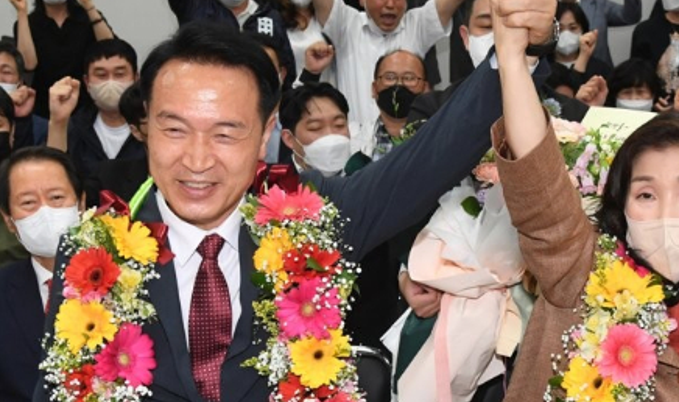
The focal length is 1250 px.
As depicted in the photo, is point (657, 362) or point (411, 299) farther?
point (411, 299)

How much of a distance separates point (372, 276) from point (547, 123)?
226 cm

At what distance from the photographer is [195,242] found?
256 cm

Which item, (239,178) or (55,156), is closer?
(239,178)

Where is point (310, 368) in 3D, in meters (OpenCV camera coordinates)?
(-0.06, 0.33, 2.49)

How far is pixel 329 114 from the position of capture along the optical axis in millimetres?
5597

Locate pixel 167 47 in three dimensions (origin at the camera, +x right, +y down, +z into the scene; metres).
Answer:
(-0.34, -0.31, 2.53)

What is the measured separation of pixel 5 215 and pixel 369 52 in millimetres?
3564

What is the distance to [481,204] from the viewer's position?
143 inches

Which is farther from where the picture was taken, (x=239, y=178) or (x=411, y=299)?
(x=411, y=299)

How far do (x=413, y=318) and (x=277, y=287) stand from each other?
1388 millimetres

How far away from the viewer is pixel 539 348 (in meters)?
2.78

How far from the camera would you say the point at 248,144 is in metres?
2.51

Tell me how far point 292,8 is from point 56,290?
570cm

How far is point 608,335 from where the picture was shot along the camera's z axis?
8.74ft

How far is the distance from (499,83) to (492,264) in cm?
125

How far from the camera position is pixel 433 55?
7984 mm

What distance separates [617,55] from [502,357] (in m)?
6.16

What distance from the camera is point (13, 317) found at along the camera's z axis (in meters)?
3.71

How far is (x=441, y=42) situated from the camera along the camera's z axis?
9.15 meters

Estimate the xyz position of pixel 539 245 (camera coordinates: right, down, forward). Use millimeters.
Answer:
(419, 93, 2588)
